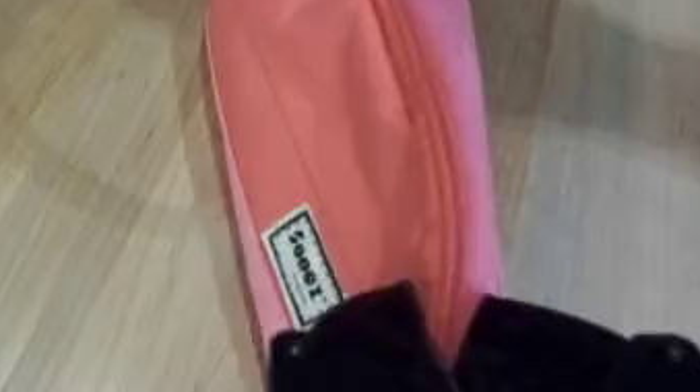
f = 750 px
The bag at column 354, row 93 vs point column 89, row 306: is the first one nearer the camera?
Yes.
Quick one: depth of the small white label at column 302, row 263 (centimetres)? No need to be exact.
Roughly 21 cm from the viewpoint.
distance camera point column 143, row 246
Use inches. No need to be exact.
Maybe 10 in.
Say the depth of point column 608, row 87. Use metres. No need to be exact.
0.36 m.
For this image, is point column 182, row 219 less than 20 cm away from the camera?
No.
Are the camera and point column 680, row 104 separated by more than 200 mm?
Yes.
